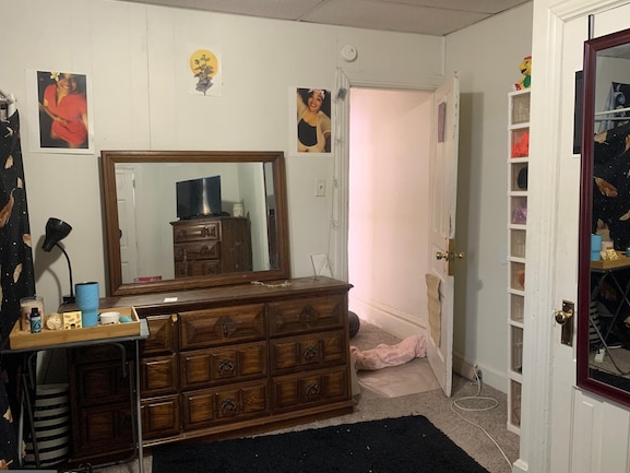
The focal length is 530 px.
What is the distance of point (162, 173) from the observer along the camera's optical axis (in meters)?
3.11

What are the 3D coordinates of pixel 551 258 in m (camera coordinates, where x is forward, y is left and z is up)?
(2.11, -0.95, -0.09)

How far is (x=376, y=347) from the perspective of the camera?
4351mm

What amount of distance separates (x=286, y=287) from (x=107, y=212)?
3.58ft

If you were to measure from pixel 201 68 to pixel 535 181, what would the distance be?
6.70 ft

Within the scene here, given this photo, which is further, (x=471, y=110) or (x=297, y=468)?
(x=471, y=110)

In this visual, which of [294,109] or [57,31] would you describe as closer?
[57,31]

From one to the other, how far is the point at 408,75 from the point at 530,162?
1.72 meters

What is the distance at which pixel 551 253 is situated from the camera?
2109 mm

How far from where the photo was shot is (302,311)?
304 cm

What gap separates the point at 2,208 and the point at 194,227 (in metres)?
1.10

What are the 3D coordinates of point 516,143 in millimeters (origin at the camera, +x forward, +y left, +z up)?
(2827, -1082, 497)

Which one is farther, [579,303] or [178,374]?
[178,374]

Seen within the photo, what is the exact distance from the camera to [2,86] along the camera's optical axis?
282 cm

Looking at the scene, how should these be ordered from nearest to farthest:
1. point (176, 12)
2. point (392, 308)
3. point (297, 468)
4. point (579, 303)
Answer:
point (579, 303) → point (297, 468) → point (176, 12) → point (392, 308)

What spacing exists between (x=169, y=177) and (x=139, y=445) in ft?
4.84

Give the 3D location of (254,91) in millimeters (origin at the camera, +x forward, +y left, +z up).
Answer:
(3322, 376, 909)

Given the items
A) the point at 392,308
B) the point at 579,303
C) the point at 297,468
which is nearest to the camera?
the point at 579,303

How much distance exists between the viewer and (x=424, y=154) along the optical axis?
13.7 feet

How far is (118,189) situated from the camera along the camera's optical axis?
3018mm

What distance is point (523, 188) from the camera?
2817mm

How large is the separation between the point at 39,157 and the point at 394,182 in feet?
9.20

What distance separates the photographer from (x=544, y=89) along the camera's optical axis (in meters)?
2.11
